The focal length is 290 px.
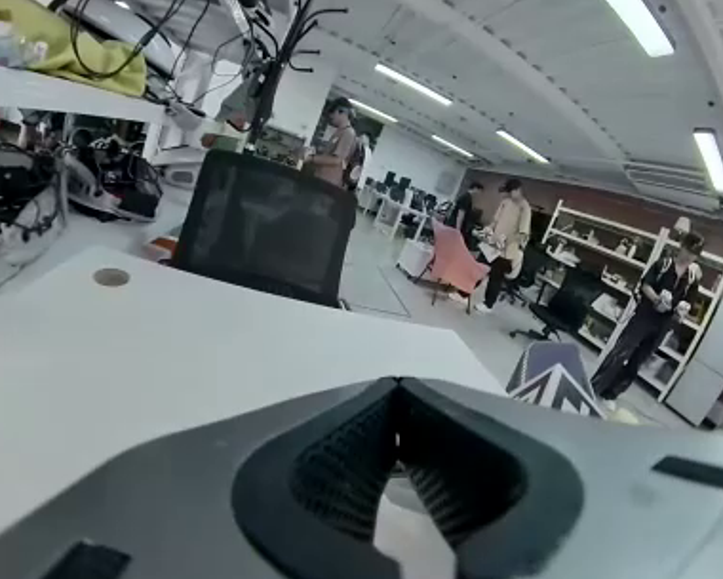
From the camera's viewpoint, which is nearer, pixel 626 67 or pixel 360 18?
pixel 626 67

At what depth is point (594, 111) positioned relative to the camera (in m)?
2.438

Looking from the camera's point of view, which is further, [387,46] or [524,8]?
[387,46]

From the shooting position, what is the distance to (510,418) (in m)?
0.070

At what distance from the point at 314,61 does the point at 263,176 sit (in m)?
4.714

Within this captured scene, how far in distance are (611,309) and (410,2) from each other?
4.553 metres

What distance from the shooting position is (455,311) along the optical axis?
3.236m

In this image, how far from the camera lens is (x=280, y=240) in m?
0.837

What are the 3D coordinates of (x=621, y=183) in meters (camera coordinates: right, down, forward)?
(4.078, -1.517, 3.293)

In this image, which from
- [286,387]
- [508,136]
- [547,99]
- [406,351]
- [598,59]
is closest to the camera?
[286,387]

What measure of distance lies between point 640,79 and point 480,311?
122.08 inches

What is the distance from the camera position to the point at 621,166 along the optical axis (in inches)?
119.90

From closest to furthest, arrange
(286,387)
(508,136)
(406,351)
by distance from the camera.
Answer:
(286,387) → (406,351) → (508,136)

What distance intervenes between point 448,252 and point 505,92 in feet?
8.229

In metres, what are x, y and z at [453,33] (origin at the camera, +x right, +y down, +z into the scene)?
(0.894, -2.550, 2.106)

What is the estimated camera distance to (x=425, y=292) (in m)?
3.498

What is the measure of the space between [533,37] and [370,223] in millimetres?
3648

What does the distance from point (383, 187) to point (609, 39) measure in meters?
3.739

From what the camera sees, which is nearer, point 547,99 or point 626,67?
point 626,67

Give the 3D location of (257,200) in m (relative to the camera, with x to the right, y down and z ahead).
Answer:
(-0.308, -0.252, 0.801)

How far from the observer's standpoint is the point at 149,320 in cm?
37.4

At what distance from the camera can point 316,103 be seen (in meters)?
4.343

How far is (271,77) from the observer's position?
0.996m
